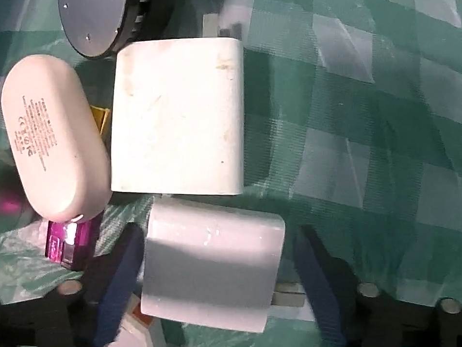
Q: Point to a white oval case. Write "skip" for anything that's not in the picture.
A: (54, 142)
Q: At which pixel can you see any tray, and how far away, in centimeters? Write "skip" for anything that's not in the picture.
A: skip
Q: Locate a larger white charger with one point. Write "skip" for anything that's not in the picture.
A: (178, 117)
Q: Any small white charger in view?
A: yes
